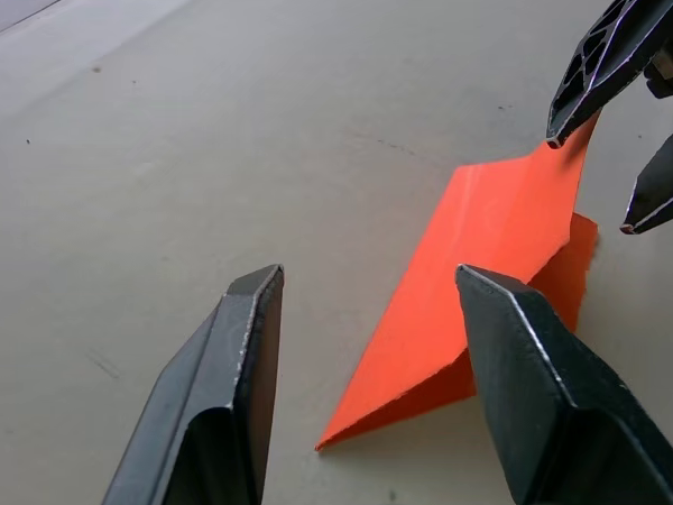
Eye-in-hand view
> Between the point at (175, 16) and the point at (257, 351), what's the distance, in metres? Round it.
~0.27 metres
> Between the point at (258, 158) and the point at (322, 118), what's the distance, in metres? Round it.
~0.04 metres
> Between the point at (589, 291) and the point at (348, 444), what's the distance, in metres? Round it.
~0.12 metres
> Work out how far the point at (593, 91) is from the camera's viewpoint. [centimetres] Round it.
~14 centimetres
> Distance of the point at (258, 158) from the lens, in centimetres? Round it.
~22 centimetres
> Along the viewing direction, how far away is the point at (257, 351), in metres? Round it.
~0.07 metres
